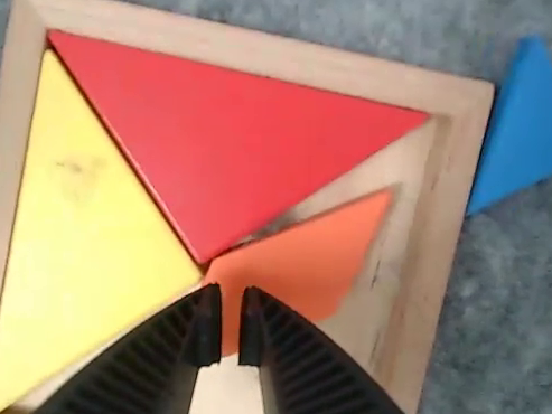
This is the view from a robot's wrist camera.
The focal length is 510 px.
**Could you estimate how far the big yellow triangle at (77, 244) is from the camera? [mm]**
128

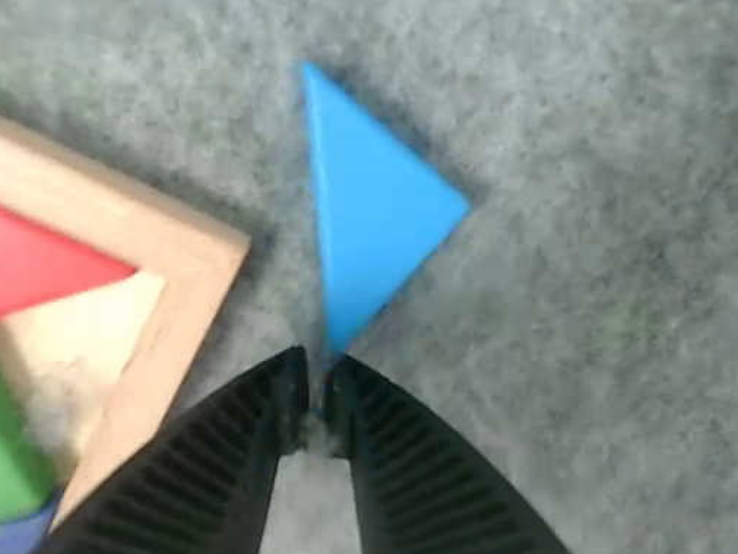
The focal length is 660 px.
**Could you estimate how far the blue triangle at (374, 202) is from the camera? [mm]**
106

